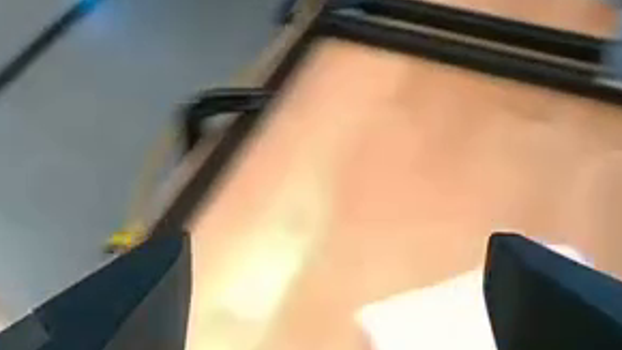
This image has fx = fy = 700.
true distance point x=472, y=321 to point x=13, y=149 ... 186 centimeters
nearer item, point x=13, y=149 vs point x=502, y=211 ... point x=502, y=211
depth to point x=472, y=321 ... 51 centimeters
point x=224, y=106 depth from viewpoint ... 64 centimeters
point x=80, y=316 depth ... 8 centimeters
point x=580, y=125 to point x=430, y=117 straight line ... 14 centimeters
